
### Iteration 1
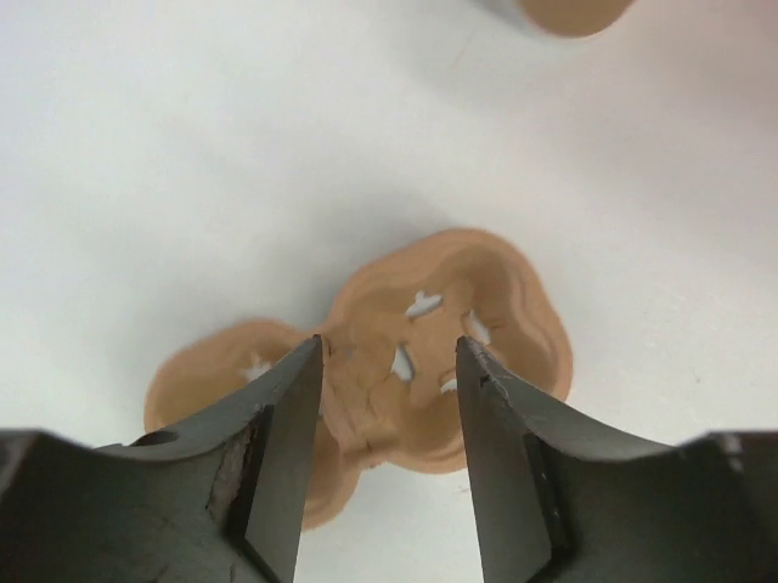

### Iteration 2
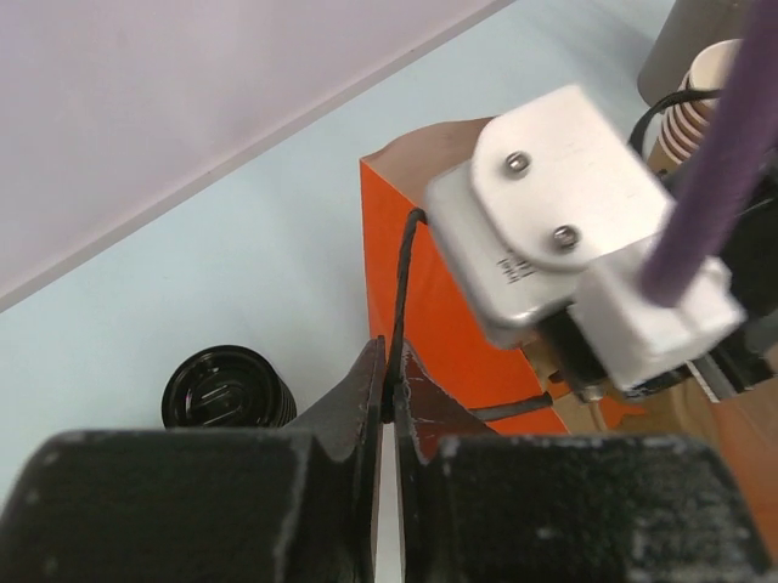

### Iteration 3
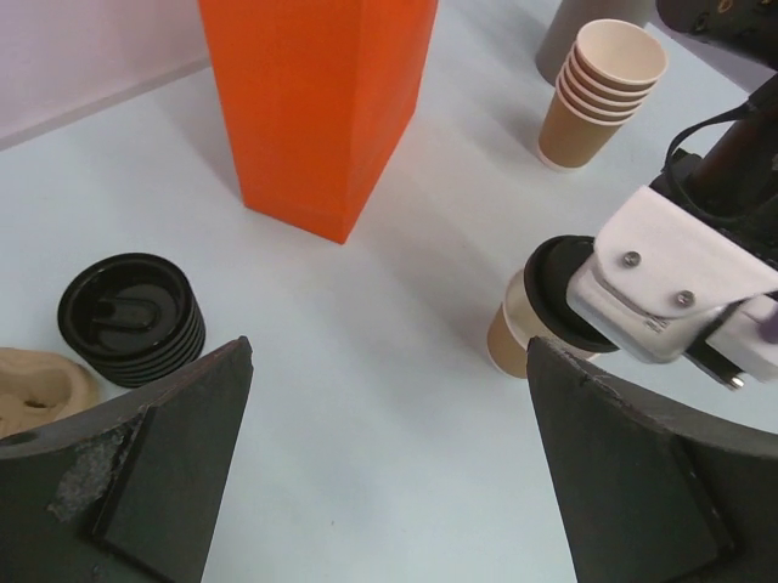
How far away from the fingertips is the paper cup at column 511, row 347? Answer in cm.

25.0 cm


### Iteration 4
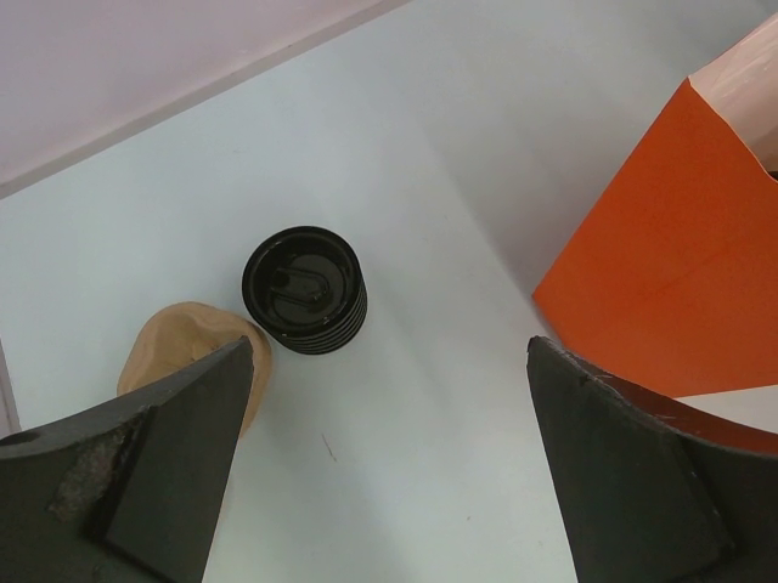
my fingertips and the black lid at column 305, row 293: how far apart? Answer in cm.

22.9 cm

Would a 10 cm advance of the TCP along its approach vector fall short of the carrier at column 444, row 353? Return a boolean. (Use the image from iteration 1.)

false

